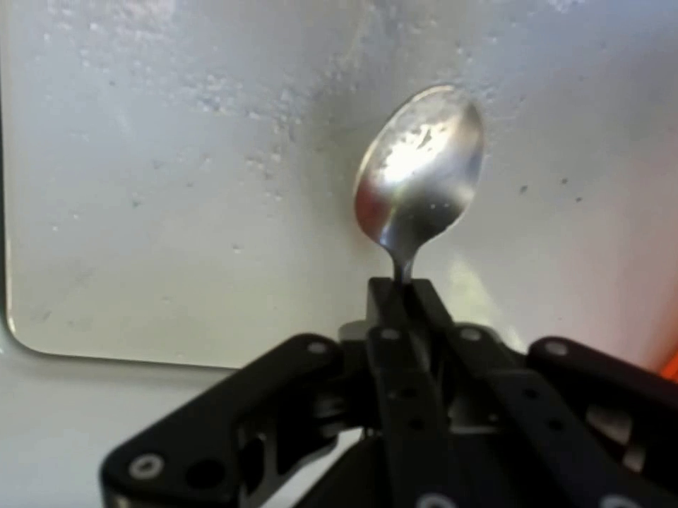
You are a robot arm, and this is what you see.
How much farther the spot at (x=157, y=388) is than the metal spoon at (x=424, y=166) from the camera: 38 mm.
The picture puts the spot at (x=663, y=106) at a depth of 171 mm.
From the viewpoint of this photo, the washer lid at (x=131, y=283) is 163 mm away.
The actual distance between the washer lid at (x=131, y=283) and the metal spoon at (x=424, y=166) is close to 98 mm.
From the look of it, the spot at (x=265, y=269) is 171 mm from the camera.
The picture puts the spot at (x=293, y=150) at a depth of 152 mm.
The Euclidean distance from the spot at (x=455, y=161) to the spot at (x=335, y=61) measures 44 mm.
